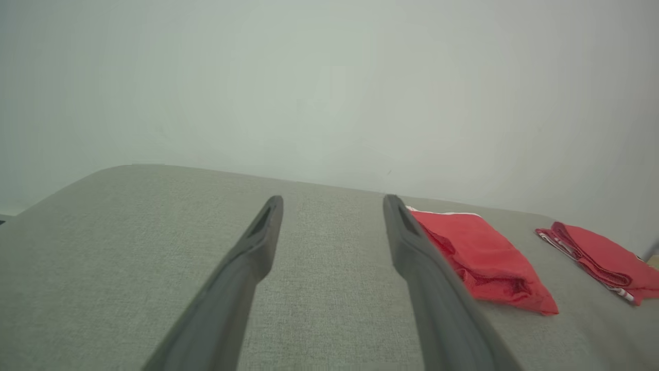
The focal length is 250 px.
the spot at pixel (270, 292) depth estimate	251 mm.
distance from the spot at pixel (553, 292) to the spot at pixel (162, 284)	486 mm.
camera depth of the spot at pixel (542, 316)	293 mm.
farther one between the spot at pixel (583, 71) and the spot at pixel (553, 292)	The spot at pixel (583, 71).
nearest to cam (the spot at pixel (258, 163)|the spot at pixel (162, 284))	The spot at pixel (162, 284).
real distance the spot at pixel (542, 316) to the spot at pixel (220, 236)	408 mm.
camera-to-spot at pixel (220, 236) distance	309 mm.
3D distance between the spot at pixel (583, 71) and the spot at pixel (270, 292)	927 mm.
